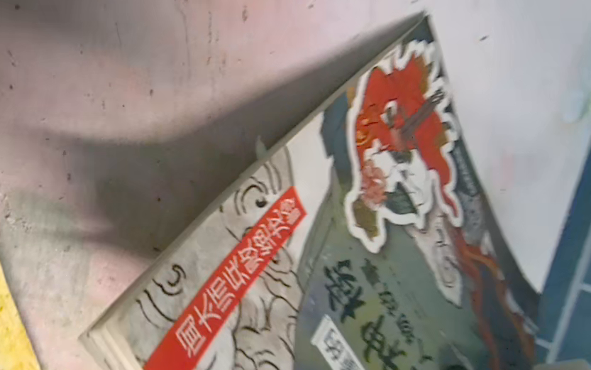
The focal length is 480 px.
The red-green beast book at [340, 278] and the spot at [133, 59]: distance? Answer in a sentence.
The spot at [133, 59] lies at a distance from the red-green beast book at [340, 278] of about 10.8 cm.
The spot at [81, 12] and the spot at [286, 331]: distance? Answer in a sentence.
The spot at [286, 331] lies at a distance from the spot at [81, 12] of about 11.7 cm.
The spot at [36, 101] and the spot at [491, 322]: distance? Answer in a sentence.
The spot at [491, 322] lies at a distance from the spot at [36, 101] of about 25.3 cm.
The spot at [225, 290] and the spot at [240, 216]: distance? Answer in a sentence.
The spot at [240, 216] lies at a distance from the spot at [225, 290] of about 2.4 cm.
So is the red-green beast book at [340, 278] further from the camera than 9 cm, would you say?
yes
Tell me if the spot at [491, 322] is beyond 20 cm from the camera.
yes
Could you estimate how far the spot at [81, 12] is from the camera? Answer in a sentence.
The estimated depth of the spot at [81, 12] from the camera is 13.6 cm.
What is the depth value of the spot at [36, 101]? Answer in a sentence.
By my estimate, the spot at [36, 101] is 13.0 cm from the camera.
